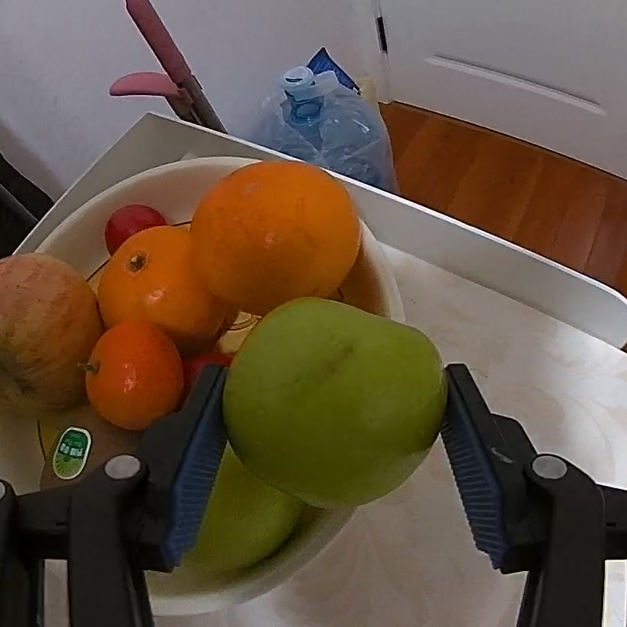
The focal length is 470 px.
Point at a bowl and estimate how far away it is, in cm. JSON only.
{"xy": [178, 185], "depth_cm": 22.1}
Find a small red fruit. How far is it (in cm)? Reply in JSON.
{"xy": [128, 220], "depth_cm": 20.9}
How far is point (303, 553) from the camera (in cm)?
12.1
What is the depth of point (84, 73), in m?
0.609
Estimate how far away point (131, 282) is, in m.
0.168
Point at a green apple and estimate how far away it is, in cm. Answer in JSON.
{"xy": [332, 392], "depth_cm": 8.9}
